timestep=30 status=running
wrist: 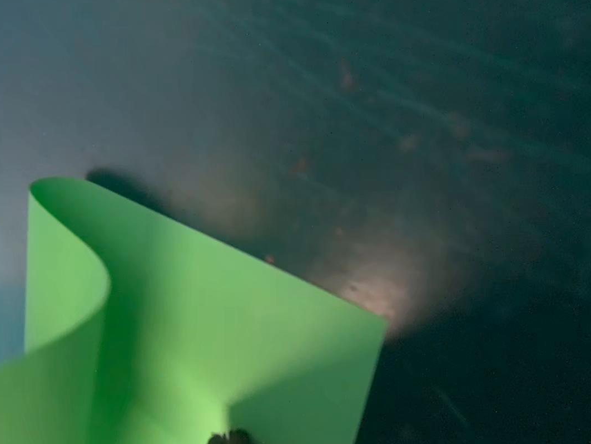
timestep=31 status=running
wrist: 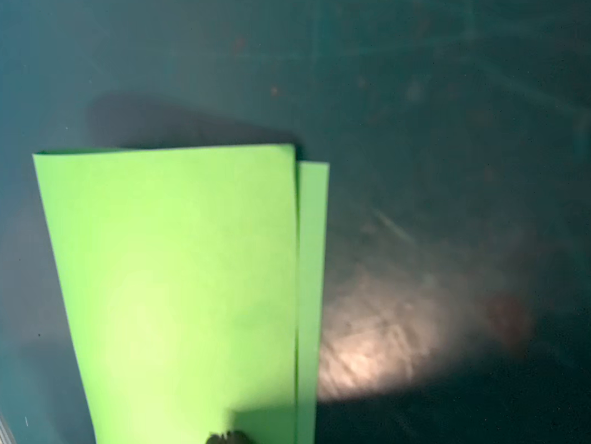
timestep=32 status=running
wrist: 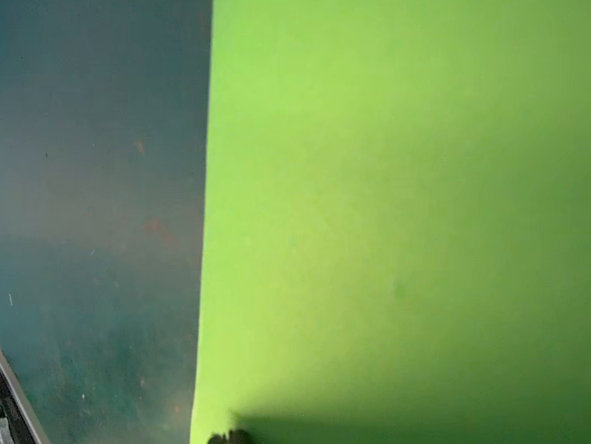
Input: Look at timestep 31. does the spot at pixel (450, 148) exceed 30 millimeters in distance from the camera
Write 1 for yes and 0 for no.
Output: 1
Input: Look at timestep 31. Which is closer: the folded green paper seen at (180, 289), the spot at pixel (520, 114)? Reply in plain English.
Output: The nearer one is the spot at pixel (520, 114).
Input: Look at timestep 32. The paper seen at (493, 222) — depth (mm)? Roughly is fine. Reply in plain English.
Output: Looks like 53 millimeters.
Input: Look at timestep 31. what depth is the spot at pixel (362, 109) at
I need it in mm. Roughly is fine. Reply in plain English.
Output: Roughly 54 millimeters from the viewpoint.
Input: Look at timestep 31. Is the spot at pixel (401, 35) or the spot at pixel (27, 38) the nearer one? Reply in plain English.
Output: Should be the spot at pixel (401, 35).
